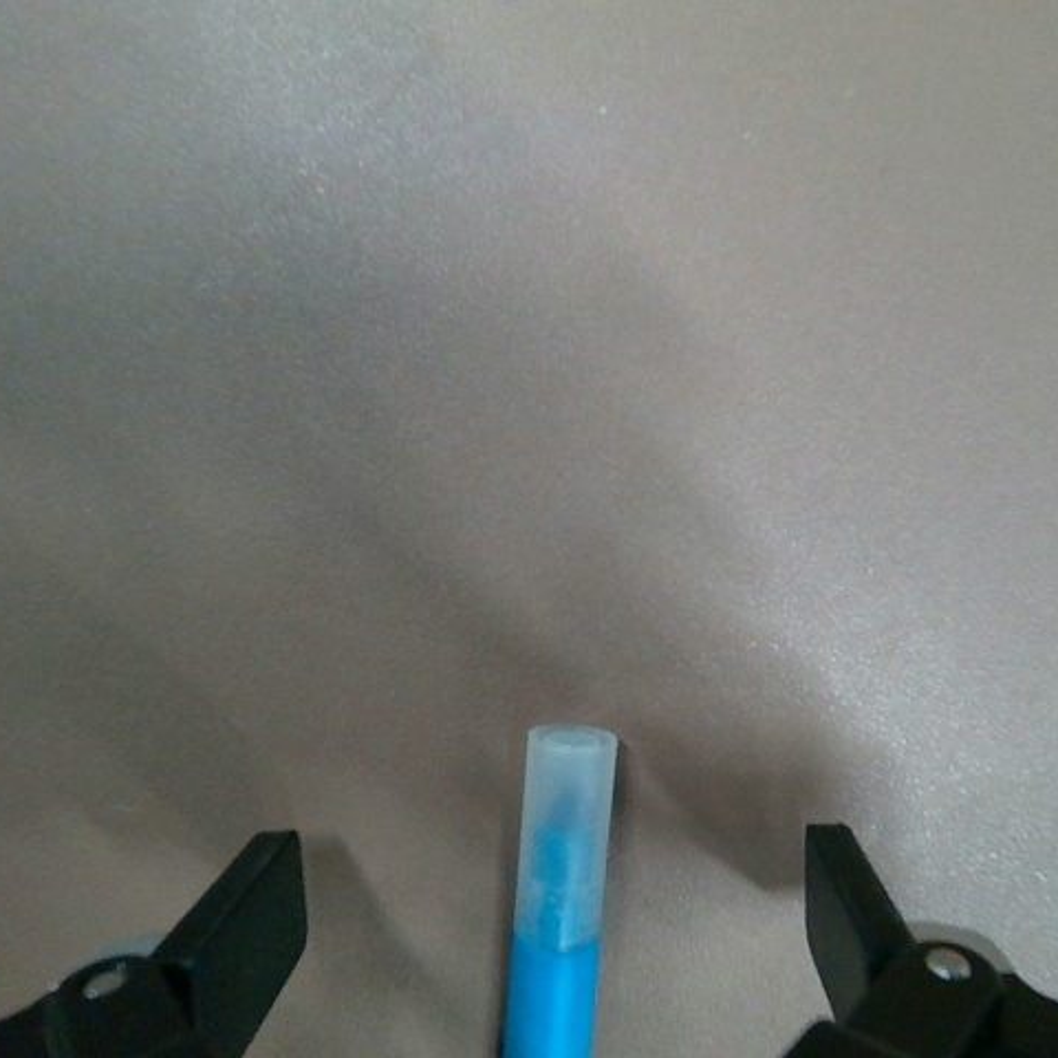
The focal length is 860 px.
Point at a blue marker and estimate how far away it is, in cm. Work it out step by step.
Position in the image: (569, 781)
Opposite edges: (518, 890), (601, 896)
Apparent span = √((601 − 518)² + (896 − 890)²) = 83 px
Actual span ≈ 1.4 cm
Depth = focal length × actual span ÷ apparent span = 860 × 1.4 ÷ 83 = 14.5 cm
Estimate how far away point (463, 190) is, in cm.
14.9
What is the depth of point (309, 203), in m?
0.149
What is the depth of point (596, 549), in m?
0.151
